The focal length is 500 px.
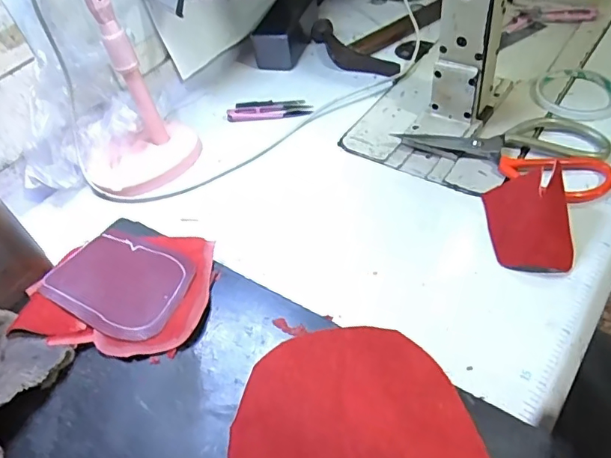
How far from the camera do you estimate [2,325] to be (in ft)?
1.312

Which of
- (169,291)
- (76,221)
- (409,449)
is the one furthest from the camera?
(76,221)

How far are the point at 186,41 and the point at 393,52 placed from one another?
27.2cm

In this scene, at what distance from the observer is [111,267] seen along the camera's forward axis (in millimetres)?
426

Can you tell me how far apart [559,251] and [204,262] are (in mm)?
287

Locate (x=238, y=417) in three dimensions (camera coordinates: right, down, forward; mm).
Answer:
(-44, 123, 328)

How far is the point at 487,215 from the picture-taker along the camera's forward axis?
456 millimetres

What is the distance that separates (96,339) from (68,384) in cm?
3.6

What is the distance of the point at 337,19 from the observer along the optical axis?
74.2 centimetres

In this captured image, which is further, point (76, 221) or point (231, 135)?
point (231, 135)

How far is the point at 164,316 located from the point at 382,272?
18.3cm

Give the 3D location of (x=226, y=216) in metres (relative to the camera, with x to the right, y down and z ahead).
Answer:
(-0.079, -0.012, 0.499)

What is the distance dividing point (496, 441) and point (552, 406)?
65 millimetres

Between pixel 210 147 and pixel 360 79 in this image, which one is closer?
pixel 210 147

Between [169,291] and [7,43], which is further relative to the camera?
[7,43]

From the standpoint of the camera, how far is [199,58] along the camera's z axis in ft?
2.187

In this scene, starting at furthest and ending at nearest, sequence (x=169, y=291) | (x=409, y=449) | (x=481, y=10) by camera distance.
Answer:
(x=481, y=10), (x=169, y=291), (x=409, y=449)

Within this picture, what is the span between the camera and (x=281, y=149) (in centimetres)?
56.7

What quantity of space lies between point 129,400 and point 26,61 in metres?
0.362

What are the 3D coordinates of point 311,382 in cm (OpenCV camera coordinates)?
(0.4, 10.5, 34.2)

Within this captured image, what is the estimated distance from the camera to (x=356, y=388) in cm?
33.6

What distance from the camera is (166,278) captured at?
41.3 centimetres

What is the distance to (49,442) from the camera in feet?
1.115
